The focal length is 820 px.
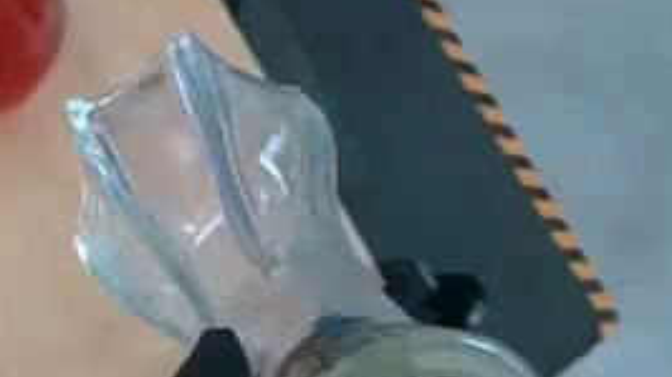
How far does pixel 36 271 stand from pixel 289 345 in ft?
0.609

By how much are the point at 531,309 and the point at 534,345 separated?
0.061 metres

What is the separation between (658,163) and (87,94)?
1514 mm

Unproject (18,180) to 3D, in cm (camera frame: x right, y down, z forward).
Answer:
(-10.5, -0.3, 25.9)

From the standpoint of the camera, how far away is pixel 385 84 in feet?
4.720

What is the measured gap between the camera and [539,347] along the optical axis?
1489 mm

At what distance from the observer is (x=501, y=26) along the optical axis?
1.540 metres

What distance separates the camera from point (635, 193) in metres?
1.605

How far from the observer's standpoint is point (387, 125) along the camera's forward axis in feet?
4.694

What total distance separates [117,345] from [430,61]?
49.64 inches

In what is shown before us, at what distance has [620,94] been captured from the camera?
5.304 feet

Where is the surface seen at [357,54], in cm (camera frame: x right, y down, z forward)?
(3.0, -22.6, 142.5)

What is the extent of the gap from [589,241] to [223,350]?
5.034 feet

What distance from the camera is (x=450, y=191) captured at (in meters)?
1.461

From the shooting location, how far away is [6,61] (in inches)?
8.76

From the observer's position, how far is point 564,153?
1.559m

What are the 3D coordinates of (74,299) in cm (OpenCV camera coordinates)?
(-8.7, 3.7, 26.2)
